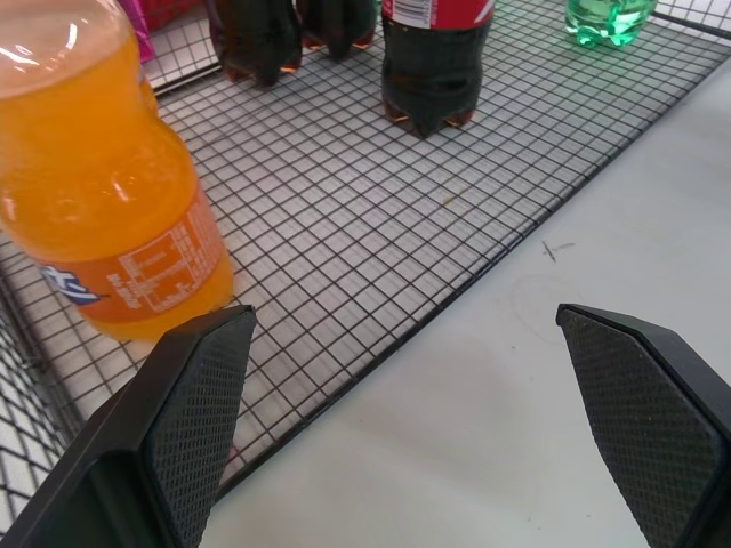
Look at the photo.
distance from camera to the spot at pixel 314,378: 184 millimetres
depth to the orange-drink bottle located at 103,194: 134 millimetres
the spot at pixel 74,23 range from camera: 116 millimetres
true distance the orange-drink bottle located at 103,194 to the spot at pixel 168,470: 101 millimetres
